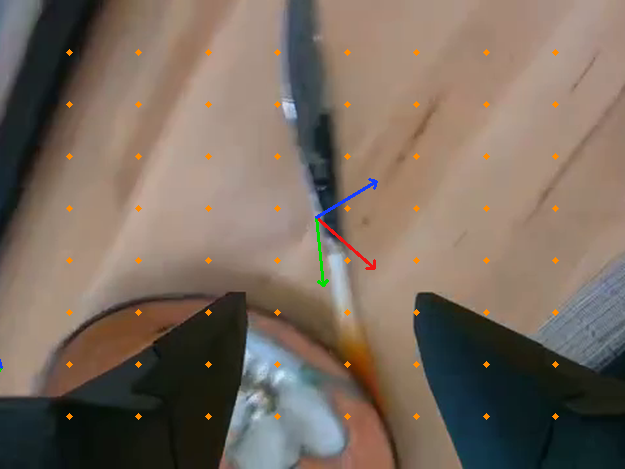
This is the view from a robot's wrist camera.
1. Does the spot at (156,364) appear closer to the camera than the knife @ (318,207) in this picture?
yes
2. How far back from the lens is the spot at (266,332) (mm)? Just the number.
215
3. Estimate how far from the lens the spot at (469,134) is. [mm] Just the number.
194
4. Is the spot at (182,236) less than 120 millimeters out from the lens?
no
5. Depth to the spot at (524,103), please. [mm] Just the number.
190
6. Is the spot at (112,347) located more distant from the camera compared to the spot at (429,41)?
yes
